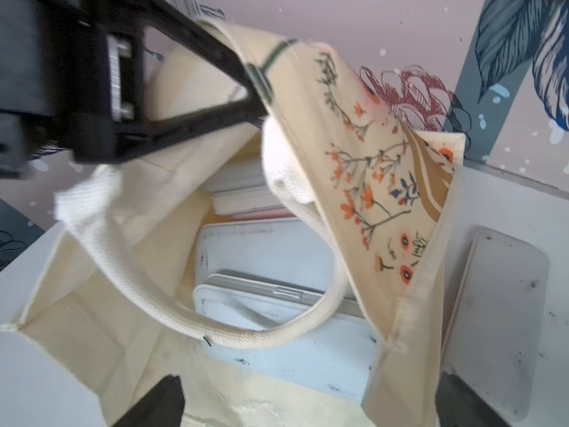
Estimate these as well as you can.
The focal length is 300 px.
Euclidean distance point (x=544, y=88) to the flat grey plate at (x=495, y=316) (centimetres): 31
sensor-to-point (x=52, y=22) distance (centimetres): 9
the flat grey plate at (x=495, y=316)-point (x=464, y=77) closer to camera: flat grey plate at (x=495, y=316)
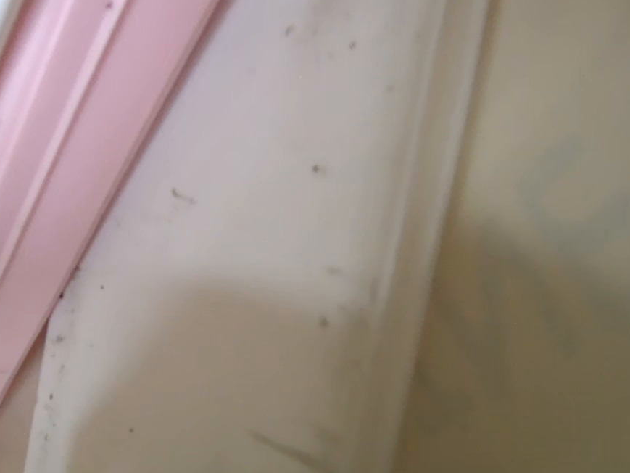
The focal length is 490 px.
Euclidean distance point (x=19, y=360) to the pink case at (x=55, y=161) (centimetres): 6
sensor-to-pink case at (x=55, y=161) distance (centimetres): 9
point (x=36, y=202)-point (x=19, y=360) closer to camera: point (x=36, y=202)
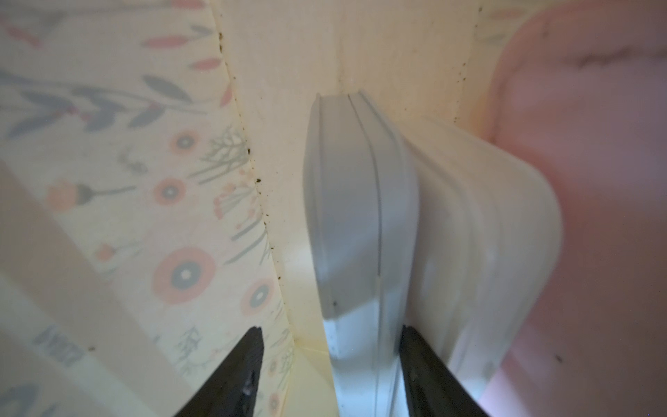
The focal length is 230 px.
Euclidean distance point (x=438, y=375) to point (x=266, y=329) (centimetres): 31
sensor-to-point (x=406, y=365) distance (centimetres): 9
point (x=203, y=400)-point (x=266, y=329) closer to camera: point (x=203, y=400)
